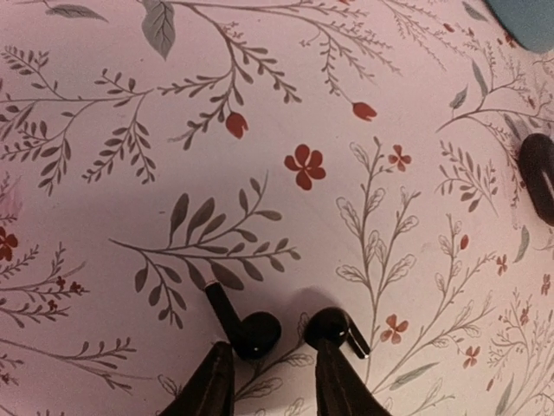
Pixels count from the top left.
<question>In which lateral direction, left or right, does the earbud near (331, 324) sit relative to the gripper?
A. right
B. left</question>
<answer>A. right</answer>
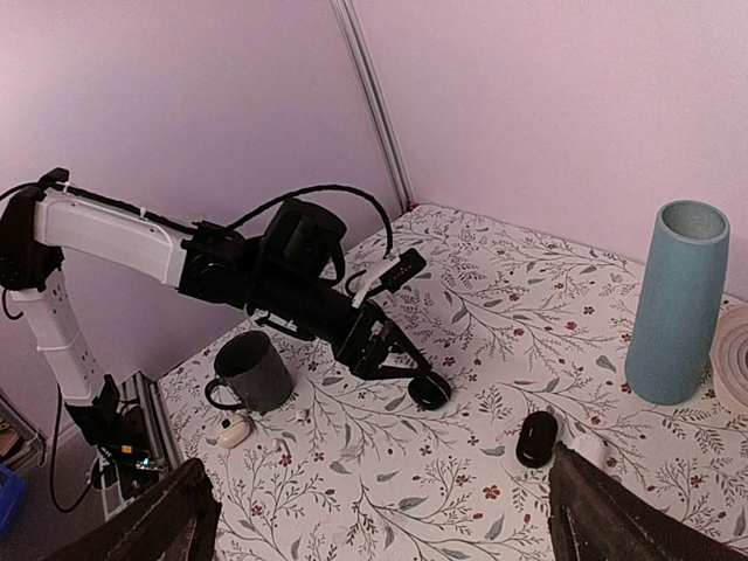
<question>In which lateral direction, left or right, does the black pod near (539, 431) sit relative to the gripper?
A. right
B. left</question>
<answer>A. right</answer>
